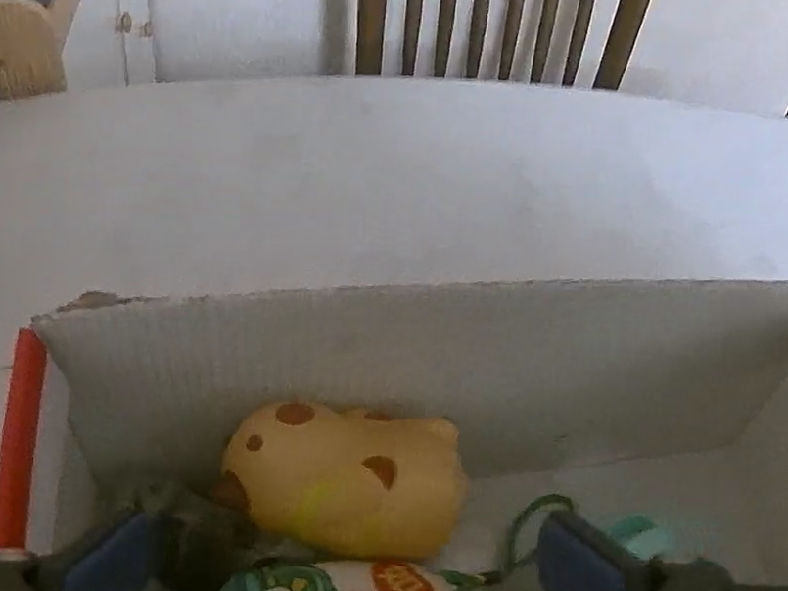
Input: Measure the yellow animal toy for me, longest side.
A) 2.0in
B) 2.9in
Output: B
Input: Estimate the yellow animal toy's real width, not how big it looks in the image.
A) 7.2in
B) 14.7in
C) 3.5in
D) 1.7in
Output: D
